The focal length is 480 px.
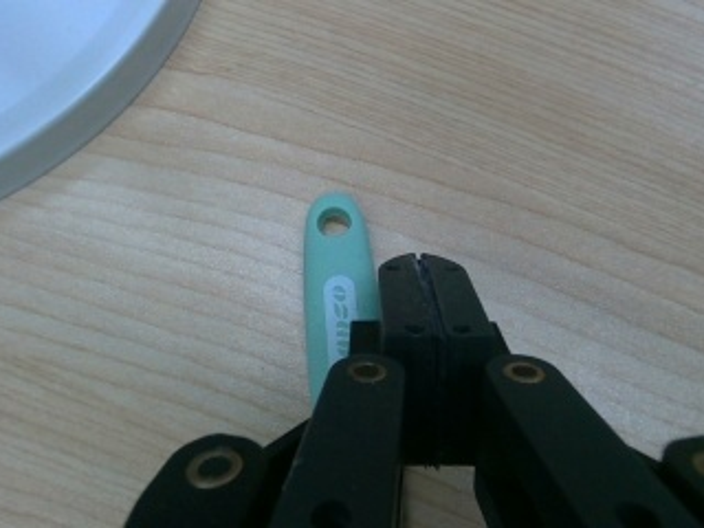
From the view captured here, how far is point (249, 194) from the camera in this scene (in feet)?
0.415

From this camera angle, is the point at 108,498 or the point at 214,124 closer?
the point at 108,498

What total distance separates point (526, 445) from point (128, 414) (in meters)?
0.091

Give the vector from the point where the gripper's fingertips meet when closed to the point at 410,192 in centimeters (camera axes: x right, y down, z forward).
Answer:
(0.0, -2.5, 1.2)

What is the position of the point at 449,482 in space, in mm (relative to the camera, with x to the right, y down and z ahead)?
(21, 47, 102)

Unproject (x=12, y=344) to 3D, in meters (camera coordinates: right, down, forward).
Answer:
(-0.081, 0.019, 0.118)

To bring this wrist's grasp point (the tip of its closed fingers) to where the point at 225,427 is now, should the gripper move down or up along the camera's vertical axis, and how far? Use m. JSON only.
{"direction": "down", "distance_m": 0.031}

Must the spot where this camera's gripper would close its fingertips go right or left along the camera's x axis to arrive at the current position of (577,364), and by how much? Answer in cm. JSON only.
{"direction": "right", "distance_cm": 3.8}

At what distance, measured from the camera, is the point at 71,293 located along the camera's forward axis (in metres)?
0.121

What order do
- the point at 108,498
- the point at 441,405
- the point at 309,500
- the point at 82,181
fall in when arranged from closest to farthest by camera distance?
the point at 309,500
the point at 441,405
the point at 108,498
the point at 82,181

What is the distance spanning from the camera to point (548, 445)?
54 millimetres

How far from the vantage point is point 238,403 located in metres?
0.111

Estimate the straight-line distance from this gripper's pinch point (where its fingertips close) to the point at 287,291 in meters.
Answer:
0.031

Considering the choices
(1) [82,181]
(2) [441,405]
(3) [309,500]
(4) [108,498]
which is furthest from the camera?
(1) [82,181]

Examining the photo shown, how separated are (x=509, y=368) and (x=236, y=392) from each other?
0.217 feet

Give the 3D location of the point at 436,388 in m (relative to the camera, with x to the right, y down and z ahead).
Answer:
(0.014, 0.020, 0.076)

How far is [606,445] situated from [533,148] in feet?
0.298

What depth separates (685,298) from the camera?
0.365 feet

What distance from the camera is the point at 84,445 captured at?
0.361 ft

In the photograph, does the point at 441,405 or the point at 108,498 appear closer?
the point at 441,405

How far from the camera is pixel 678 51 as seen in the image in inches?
5.21

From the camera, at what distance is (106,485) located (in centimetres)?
10.7

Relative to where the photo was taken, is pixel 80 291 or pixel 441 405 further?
pixel 80 291

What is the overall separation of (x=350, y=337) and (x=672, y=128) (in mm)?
109

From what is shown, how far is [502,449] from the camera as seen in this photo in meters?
0.065

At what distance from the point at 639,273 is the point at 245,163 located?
0.342ft
